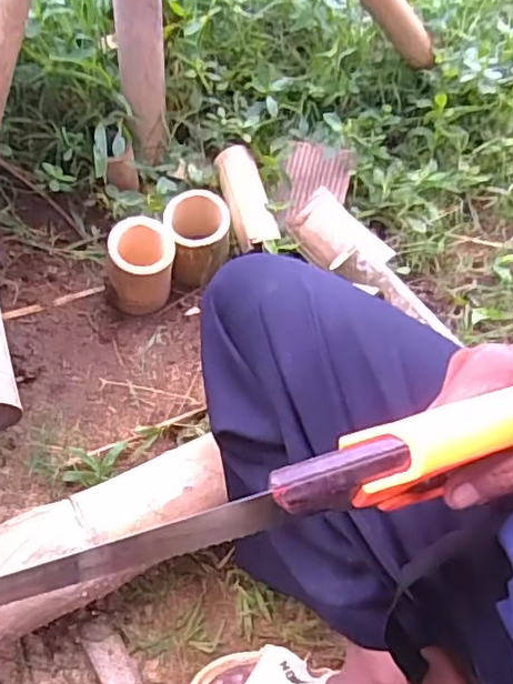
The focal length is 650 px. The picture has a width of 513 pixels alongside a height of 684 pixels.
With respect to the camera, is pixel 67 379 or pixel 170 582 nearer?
pixel 170 582

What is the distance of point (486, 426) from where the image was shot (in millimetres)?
329

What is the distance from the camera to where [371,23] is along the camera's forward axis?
917 millimetres

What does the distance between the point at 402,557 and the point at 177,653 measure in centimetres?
27.7

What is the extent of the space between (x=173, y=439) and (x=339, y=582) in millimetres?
261

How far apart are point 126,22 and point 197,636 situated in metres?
0.667

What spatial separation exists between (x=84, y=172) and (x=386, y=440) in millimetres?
697

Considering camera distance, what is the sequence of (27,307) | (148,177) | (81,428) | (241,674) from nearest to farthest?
(241,674)
(81,428)
(27,307)
(148,177)

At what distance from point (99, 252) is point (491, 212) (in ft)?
1.761

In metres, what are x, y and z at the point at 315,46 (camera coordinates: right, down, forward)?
(0.081, -0.431, 0.979)

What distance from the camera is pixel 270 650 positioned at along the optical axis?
0.609m

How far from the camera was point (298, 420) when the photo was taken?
0.516 metres

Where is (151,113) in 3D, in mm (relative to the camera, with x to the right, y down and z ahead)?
(-138, -293, 836)

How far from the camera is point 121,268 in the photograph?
29.04 inches

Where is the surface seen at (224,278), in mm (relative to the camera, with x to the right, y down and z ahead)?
(-30, -55, 571)

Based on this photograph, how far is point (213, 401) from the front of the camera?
21.29 inches

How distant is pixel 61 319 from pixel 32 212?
16.9 cm

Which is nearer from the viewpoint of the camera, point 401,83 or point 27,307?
point 27,307

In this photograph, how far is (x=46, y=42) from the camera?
79.2cm

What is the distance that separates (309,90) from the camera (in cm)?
94.3

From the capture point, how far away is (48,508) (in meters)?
0.562

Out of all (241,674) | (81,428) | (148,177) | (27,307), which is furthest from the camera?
(148,177)
